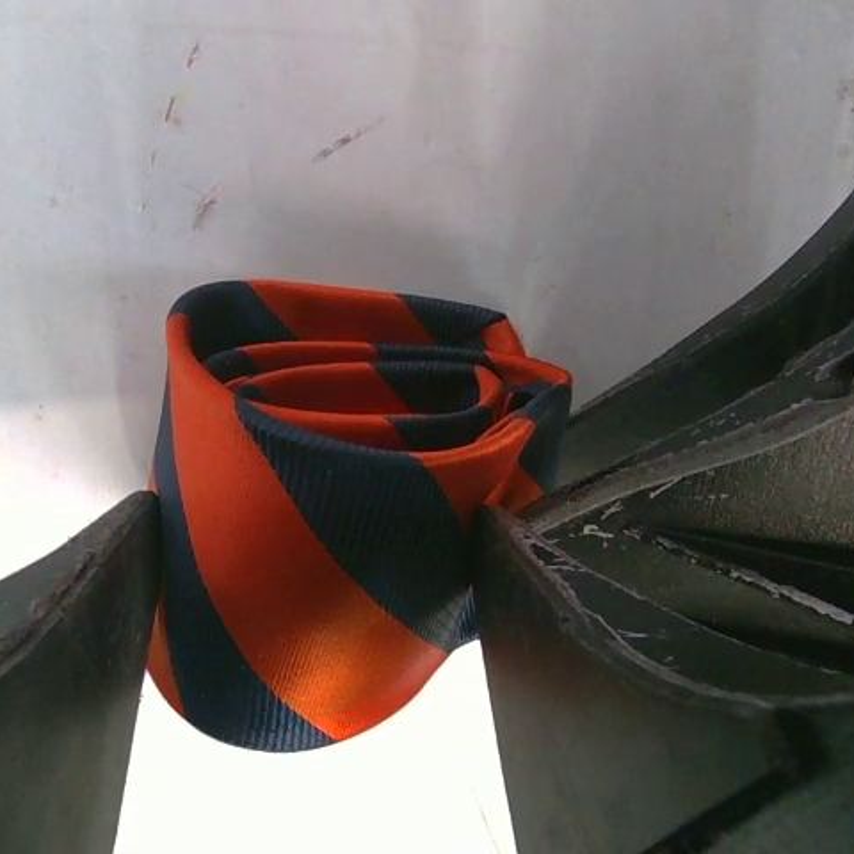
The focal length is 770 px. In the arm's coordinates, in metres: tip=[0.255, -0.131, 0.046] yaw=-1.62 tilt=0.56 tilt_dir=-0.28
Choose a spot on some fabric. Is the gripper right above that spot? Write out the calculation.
Fabric: pixel (388, 431)
Going straight down, the gripper lands at: (316, 519)
Gap right in the picture ≈ 0.011 m
Gap up in the picture ≈ 0.022 m
Picture right, in the arm's axes = (cos(yaw), sin(yaw)) = (cos(-1.62), sin(-1.62)) = (-0.049, -0.999)
Picture up, in the arm's axes = (-sin(yaw), cos(yaw)) = (0.999, -0.049)
Move = gap right * picture right + gap up * picture up = 0.011 * (-0.049, -0.999) + 0.022 * (0.999, -0.049) = (0.021, -0.012) m
Goal = tip + move = (0.255, -0.131) + (0.021, -0.012) = (0.276, -0.143) m
Length of the move = sqrt(0.021^2 + (-0.012)^2) = 0.024 m
Lined up (within 0.02 m)? 0.024 >= 0.02, so no
